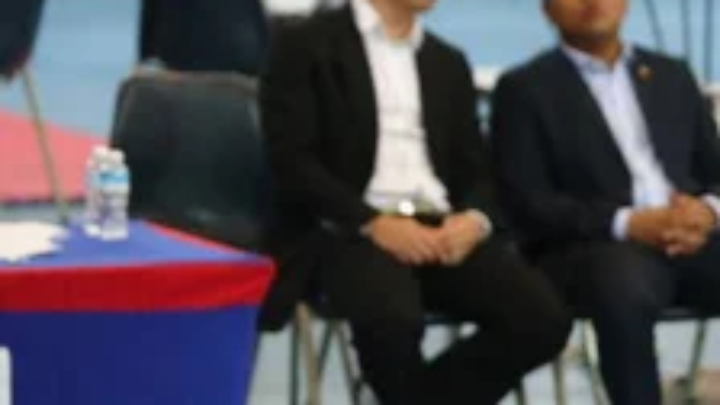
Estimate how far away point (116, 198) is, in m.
13.185
